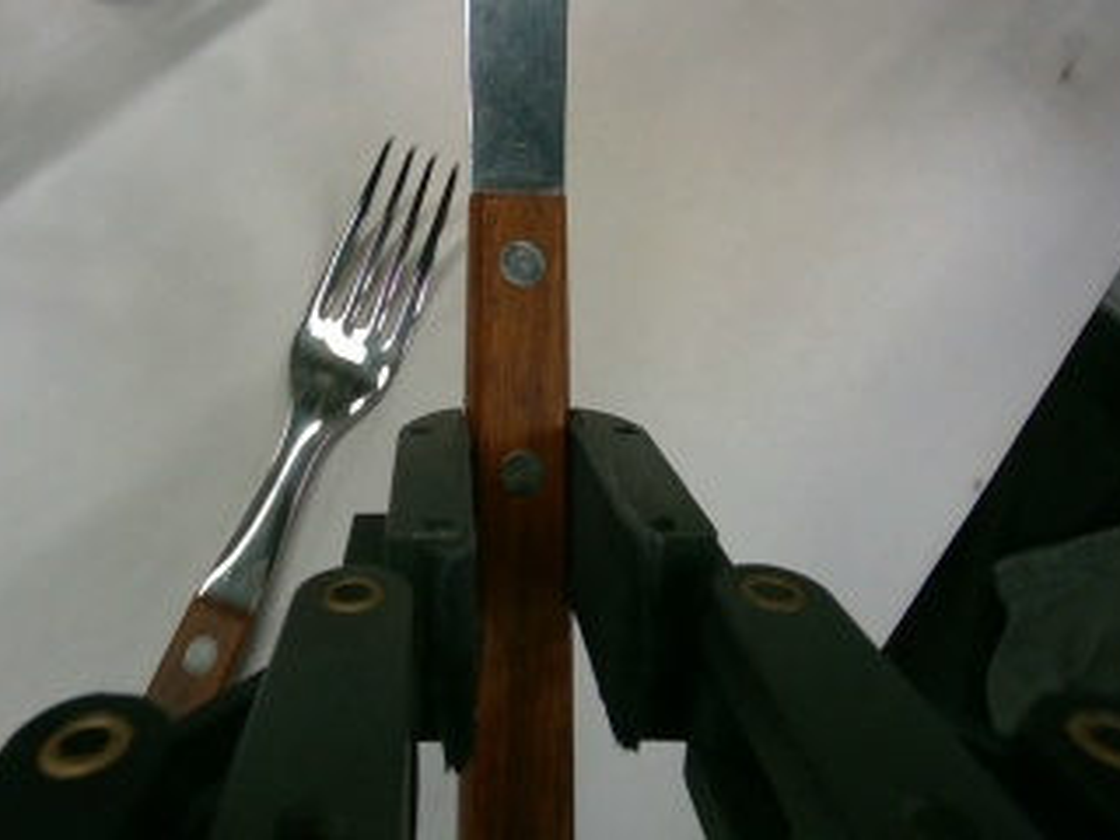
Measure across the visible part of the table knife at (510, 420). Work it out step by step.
Real size ≈ 1.1 cm
Edge pixels: (470, 420), (565, 420)
Apparent size = 565 - 470 = 95 px
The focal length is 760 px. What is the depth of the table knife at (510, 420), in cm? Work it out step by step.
Distance = focal length * real size / apparent size = 760 * 1.1 / 95 = 8.8 cm
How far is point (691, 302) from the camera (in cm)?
19.1
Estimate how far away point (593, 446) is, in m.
0.086
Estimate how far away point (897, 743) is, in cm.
5.0
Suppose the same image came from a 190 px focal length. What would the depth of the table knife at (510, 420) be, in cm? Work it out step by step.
Distance = focal length * real size / apparent size = 190 * 1.1 / 95 = 2.2 cm
